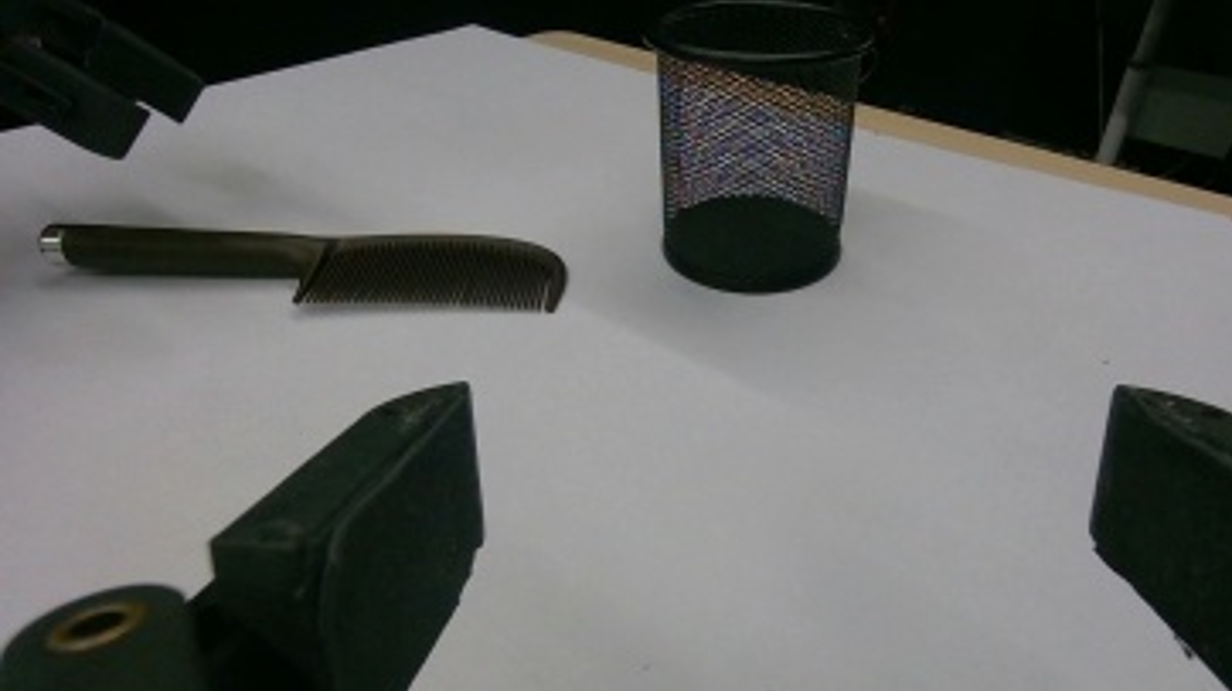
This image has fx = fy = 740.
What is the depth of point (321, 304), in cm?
30.6
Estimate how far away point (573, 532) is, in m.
0.217
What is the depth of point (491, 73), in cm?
54.5
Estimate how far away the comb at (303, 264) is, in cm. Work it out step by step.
Actual size: about 21.6 cm
Edges: (45, 254), (565, 275)
Size in pixels = sqrt((565 - 45)^2 + (275 - 254)^2) = 520 px
Depth = focal length * actual size / size in pixels = 740 * 21.6 / 520 = 30.7 cm
